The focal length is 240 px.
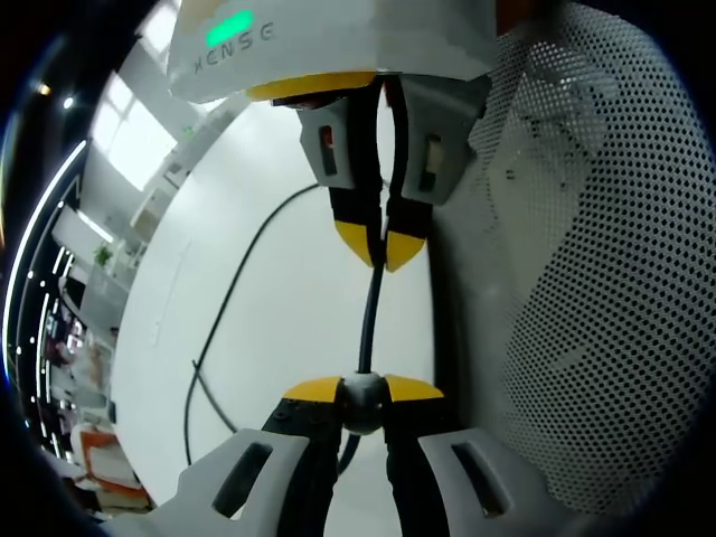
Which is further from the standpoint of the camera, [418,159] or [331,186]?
[331,186]

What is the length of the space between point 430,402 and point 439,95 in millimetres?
113

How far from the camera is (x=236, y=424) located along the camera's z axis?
21.3cm

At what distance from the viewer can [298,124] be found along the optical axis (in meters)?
0.574

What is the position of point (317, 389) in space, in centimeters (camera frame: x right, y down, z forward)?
(-1.9, 5.1, 9.0)

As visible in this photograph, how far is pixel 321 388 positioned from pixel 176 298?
498 mm

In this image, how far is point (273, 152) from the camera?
1.727 feet

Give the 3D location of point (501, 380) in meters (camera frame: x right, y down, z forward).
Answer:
(0.114, 0.090, 0.153)

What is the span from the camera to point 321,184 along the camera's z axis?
0.117m

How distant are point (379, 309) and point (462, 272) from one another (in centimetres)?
8.7

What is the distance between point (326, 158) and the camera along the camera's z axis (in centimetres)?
10.6

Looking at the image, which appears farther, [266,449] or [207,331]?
[207,331]

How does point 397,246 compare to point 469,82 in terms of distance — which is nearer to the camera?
point 469,82

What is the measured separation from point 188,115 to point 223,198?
2541 millimetres

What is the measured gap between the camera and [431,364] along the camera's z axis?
180mm

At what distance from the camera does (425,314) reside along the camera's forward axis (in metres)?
0.202

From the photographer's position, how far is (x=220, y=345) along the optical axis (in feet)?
0.923

